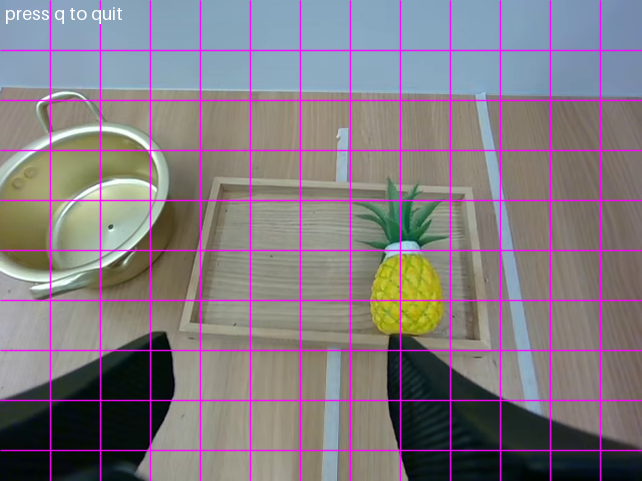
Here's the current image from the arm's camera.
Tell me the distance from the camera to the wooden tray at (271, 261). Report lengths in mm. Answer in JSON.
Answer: {"result_mm": 372}
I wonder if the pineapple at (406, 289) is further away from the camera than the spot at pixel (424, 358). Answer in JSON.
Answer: {"result": true}
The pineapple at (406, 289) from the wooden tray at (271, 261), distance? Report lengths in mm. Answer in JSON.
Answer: {"result_mm": 138}
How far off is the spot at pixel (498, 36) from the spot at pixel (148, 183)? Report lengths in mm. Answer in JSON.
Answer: {"result_mm": 394}
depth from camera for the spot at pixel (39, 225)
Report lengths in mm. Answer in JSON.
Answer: {"result_mm": 382}
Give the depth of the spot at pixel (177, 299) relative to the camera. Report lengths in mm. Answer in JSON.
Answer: {"result_mm": 368}
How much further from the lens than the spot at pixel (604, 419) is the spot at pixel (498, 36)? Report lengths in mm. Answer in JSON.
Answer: {"result_mm": 86}
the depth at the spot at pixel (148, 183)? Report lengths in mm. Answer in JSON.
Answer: {"result_mm": 412}
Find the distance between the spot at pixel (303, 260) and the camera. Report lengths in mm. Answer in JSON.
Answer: {"result_mm": 371}
